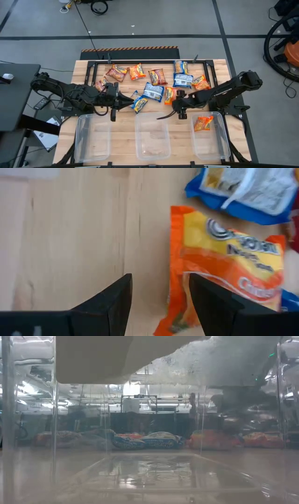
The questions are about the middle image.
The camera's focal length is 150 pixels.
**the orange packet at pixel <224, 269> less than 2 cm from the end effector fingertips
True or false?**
false

